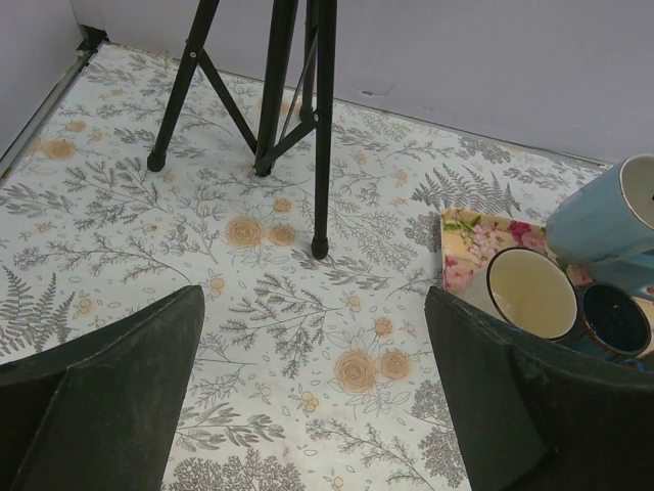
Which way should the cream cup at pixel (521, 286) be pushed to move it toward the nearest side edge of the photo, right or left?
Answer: Right.
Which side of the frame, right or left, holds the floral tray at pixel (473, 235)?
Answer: Right.
